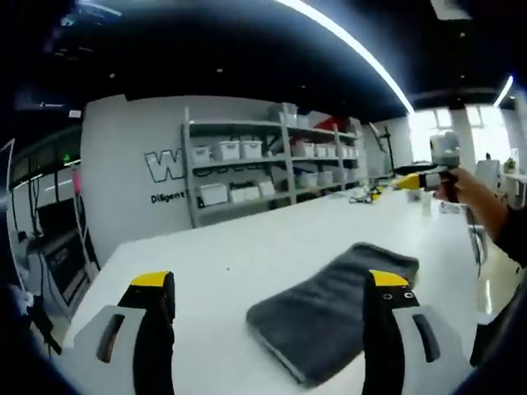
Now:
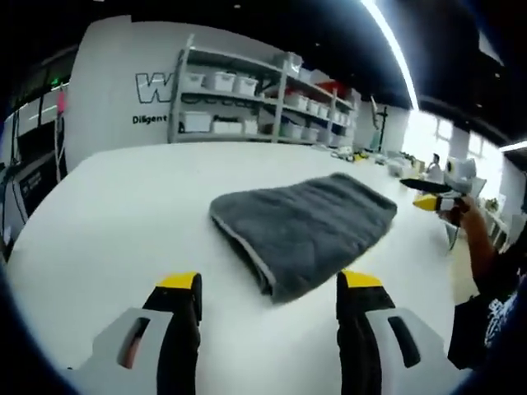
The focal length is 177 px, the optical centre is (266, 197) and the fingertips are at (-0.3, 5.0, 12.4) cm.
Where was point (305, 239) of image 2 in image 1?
[329, 337]
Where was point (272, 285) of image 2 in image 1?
[303, 381]
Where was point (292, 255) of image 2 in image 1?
[318, 355]
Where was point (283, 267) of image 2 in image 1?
[311, 368]
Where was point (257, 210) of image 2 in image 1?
[286, 317]
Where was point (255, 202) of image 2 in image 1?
[284, 308]
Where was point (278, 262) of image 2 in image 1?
[307, 364]
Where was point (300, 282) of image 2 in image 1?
[326, 375]
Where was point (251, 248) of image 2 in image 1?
[285, 357]
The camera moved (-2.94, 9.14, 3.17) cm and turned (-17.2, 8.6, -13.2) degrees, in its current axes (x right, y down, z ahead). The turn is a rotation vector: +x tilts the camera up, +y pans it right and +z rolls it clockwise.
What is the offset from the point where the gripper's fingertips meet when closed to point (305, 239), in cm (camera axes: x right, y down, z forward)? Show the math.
Same point in image 1: (329, 337)
Lens distortion: too large to triangulate
Estimated depth ≈ 19.5 cm
Right of the camera ≈ 4.5 cm
Down from the camera ≈ 4.8 cm
From the fingertips = (right, down, depth) - fingertips = (4.5, 4.8, 19.5) - (-0.3, 5.0, 12.4) = (4.8, -0.2, 7.1) cm
Between the fingers? no
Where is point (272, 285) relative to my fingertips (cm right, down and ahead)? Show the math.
Same point in image 1: (303, 381)
Lens distortion: too large to triangulate
Estimated depth ≈ 14.0 cm
Right of the camera ≈ 0.6 cm
Down from the camera ≈ 7.7 cm
From the fingertips = (right, down, depth) - fingertips = (0.6, 7.7, 14.0) - (-0.3, 5.0, 12.4) = (0.9, 2.7, 1.6) cm
Between the fingers? no
